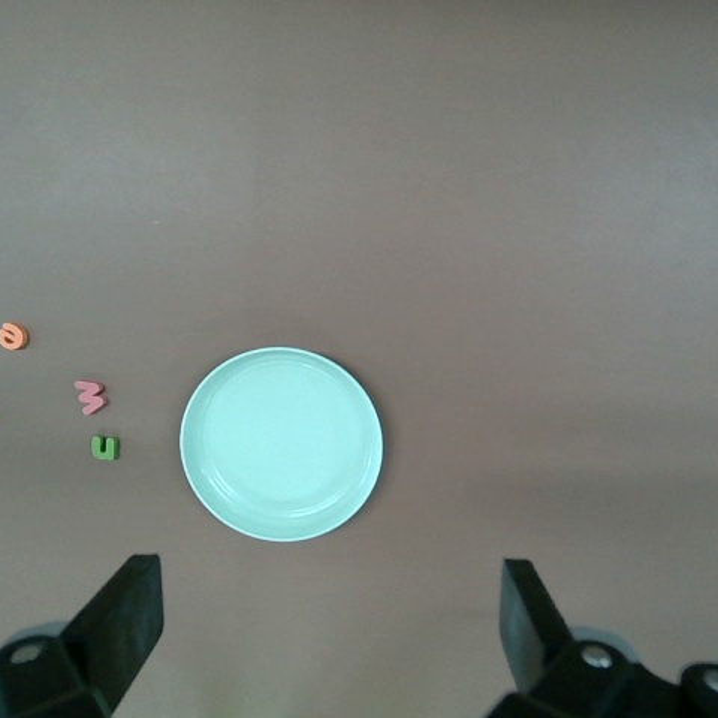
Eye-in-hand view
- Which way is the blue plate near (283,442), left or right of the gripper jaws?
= left
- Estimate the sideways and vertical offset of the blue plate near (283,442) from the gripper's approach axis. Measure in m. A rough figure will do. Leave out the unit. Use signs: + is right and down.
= -0.08, 0.07
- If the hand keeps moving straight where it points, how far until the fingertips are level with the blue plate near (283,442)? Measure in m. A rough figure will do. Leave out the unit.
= 0.42
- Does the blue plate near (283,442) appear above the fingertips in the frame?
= yes
